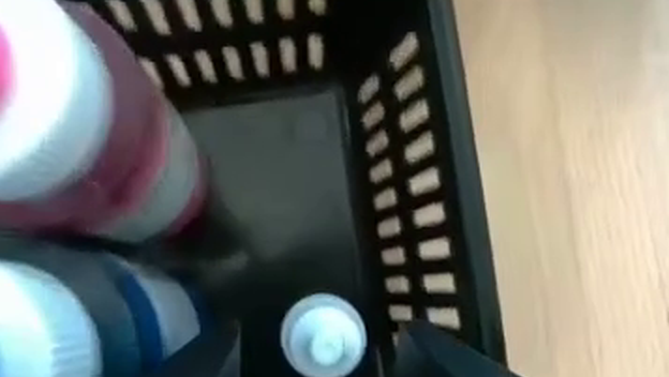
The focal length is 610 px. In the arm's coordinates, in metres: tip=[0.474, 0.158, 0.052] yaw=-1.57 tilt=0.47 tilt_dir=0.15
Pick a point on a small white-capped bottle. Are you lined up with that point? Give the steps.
Small white-capped bottle: at (323, 342)
Where the gripper would land: (315, 343)
Gap right in the image ~ 0.001 m
Gap up in the image ~ 0.000 m
Image right, in the arm's axes = (cos(yaw), sin(yaw)) = (cos(-1.57), sin(-1.57)) = (0.001, -1.000)
Image up, in the arm's axes = (-sin(yaw), cos(yaw)) = (1.000, 0.001)
Move = gap right * image right + gap up * image up = 0.001 * (0.001, -1.000) + 0.000 * (1.000, 0.001) = (0.000, -0.001) m
Goal = tip + move = (0.474, 0.158) + (0.000, -0.001) = (0.474, 0.157) m
Length of the move = sqrt(0.000**2 + (-0.001)**2) = 0.001 m
Lined up (within 0.02 m)? 0.001 < 0.02, so yes
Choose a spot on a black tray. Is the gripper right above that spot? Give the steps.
Black tray: at (407, 179)
Where the gripper would land: (315, 343)
Gap right in the image ~ 0.020 m
Gap up in the image ~ 0.034 m
Image right, in the arm's axes = (cos(yaw), sin(yaw)) = (cos(-1.57), sin(-1.57)) = (0.001, -1.000)
Image up, in the arm's axes = (-sin(yaw), cos(yaw)) = (1.000, 0.001)
Move = gap right * image right + gap up * image up = 0.020 * (0.001, -1.000) + 0.034 * (1.000, 0.001) = (0.034, -0.020) m
Goal = tip + move = (0.474, 0.158) + (0.034, -0.020) = (0.508, 0.138) m
Length of the move = sqrt(0.034**2 + (-0.020)**2) = 0.039 m
Lined up (within 0.02 m)? 0.039 >= 0.02, so no
